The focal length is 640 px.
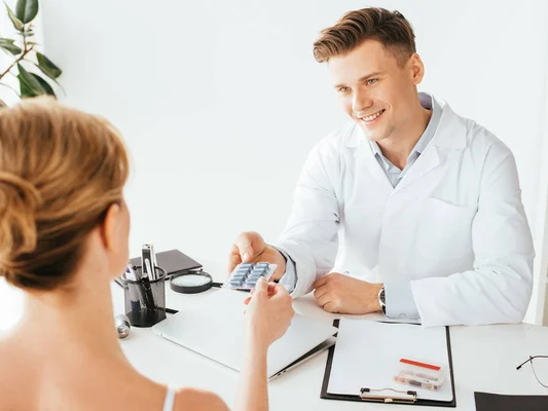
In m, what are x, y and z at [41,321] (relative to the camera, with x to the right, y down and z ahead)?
(-0.26, 0.13, 0.73)

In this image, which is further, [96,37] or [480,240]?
[96,37]

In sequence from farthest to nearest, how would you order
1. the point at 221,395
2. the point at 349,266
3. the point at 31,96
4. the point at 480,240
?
the point at 31,96, the point at 349,266, the point at 480,240, the point at 221,395

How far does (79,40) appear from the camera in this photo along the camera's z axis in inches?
106

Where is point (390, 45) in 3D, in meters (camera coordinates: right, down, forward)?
(0.32, -0.44, 1.76)

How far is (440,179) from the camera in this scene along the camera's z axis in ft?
5.73

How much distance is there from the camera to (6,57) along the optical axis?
2.46 metres

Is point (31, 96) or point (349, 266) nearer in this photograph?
point (349, 266)

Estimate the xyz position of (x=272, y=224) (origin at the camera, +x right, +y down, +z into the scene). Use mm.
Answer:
(-4, 83, 2797)

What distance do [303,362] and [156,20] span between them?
185 centimetres

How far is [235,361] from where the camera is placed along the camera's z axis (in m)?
1.21

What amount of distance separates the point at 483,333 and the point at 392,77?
752 mm

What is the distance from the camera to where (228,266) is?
5.06ft

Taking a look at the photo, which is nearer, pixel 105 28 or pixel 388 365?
pixel 388 365

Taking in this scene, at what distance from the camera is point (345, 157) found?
1.89 m

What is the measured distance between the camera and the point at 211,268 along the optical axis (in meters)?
1.72

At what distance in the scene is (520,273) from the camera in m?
1.51

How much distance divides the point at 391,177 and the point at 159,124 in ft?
4.16

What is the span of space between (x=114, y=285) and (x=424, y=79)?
1.45m

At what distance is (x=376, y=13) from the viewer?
1.78 m

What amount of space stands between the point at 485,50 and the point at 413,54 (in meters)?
0.70

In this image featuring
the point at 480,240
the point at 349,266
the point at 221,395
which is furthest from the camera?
the point at 349,266

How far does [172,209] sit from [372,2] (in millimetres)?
1226
